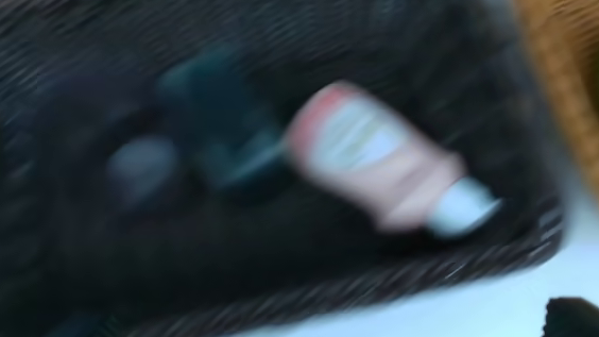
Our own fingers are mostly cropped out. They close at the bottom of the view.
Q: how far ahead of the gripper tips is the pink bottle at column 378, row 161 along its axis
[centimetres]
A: 20.7 cm
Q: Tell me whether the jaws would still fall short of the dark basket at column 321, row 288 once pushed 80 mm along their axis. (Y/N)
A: Y
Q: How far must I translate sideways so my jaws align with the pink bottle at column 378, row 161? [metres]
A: 0.031 m right
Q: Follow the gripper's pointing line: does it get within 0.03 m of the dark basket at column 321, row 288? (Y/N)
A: N
